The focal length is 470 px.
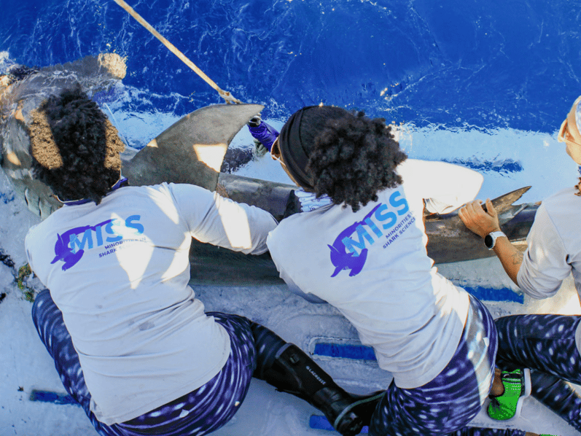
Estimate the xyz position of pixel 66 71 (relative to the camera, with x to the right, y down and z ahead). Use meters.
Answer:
(-1.73, -1.13, 3.79)

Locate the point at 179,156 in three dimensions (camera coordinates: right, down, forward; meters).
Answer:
(-0.59, -0.33, 2.58)

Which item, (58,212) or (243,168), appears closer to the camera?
(58,212)

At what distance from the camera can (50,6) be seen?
4.69m

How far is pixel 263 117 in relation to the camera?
4060 millimetres

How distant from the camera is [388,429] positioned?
2060mm

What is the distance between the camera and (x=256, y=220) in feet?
6.87

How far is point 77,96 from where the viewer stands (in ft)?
6.23

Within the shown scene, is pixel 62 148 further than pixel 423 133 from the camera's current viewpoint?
No

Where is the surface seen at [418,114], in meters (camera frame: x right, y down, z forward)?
(1.08, -0.87, 3.92)

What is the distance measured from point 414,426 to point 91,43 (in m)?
4.24

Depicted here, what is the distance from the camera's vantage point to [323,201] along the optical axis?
165cm

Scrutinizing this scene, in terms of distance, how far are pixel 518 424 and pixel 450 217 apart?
3.53 ft

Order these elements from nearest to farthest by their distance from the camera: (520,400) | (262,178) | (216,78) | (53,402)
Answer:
1. (520,400)
2. (53,402)
3. (262,178)
4. (216,78)

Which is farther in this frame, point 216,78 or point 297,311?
point 216,78

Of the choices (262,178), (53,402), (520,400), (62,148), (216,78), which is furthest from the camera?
(216,78)

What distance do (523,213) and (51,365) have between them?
2673 mm

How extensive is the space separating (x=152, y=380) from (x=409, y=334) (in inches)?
37.7

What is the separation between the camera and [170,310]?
1.86 metres

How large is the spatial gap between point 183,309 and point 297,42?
3.14 metres

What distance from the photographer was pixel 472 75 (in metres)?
4.10

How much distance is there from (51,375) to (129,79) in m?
2.64

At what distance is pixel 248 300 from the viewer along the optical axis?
2.76 m
